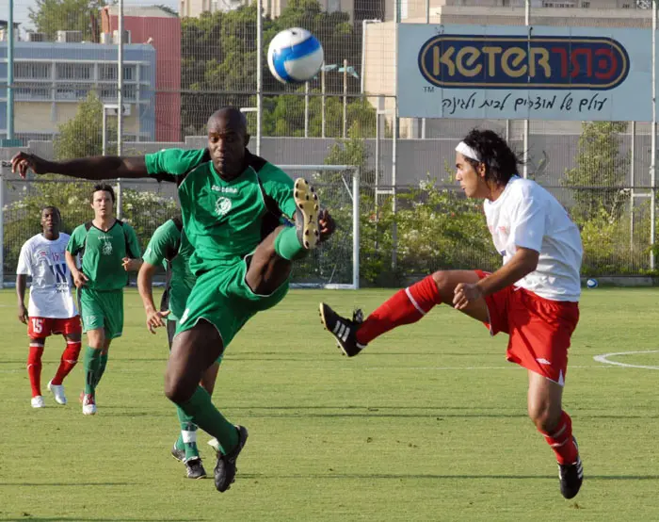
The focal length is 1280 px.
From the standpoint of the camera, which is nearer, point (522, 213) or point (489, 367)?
point (522, 213)

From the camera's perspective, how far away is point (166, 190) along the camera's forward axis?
3114cm

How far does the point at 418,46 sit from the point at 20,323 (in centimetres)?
1366

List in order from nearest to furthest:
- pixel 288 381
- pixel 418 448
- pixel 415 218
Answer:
pixel 418 448, pixel 288 381, pixel 415 218

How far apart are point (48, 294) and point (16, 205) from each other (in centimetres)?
1793

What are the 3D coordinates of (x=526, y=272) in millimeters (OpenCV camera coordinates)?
(1057, 63, 6855)

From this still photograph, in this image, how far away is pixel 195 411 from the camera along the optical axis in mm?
7250

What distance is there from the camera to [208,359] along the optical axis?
7.18 m

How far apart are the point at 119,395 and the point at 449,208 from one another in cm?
1970

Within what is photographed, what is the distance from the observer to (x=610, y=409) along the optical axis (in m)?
11.6

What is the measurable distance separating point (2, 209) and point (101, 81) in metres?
7.61

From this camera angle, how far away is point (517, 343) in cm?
736

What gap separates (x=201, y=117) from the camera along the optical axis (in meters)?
33.0

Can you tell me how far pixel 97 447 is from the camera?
9.42m

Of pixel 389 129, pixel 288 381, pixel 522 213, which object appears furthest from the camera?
pixel 389 129

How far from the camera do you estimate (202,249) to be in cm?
751

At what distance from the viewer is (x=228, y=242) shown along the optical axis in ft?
24.2

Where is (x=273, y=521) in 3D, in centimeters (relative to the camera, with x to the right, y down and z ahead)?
(-30, 141, 692)

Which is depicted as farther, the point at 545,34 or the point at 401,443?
the point at 545,34

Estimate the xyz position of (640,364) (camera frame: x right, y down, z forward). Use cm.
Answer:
(376, 125, 1546)

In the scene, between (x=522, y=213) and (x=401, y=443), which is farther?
(x=401, y=443)

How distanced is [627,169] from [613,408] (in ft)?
82.9

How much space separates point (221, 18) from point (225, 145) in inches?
1156
